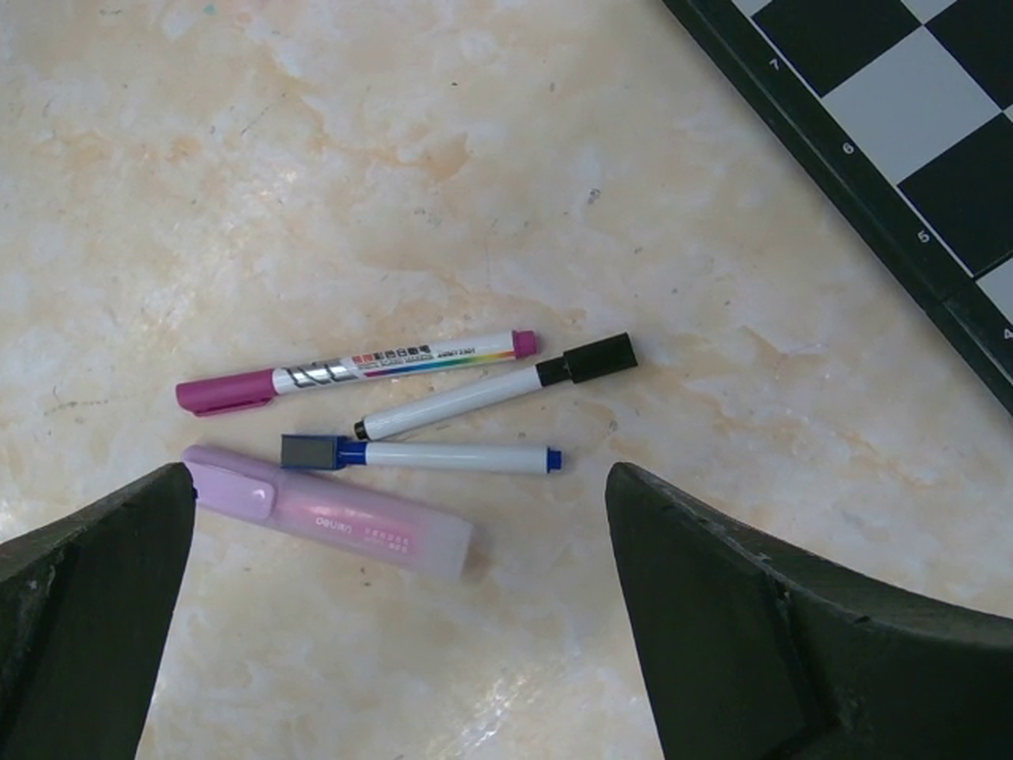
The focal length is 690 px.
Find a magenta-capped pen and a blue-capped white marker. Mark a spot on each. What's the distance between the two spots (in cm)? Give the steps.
Magenta-capped pen: pixel (209, 396), depth ≈ 27.0 cm
Blue-capped white marker: pixel (312, 452), depth ≈ 25.7 cm
Gap across the image ≈ 4.7 cm
Depth gap = 27.0 - 25.7 = 1.3 cm
Straight-line distance = √(gap across the image² + depth gap²) = √(4.7² + 1.3²) = 4.9 cm
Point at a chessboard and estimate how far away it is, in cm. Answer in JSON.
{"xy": [918, 95], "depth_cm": 20.8}
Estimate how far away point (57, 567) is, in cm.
9.1
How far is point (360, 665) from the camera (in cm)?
26.3
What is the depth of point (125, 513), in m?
0.11
